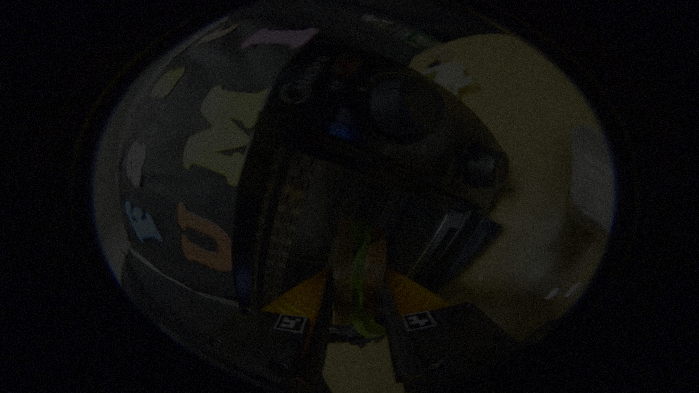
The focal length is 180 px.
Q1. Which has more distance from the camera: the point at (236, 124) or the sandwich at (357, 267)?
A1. point at (236, 124)

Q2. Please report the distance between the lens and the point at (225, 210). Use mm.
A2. 453

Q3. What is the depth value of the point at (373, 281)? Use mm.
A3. 102

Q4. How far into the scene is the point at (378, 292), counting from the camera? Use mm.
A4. 100

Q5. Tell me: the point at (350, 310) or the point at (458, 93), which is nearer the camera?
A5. point at (350, 310)

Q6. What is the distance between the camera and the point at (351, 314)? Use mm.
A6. 98

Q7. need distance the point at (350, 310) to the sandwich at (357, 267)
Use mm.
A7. 38

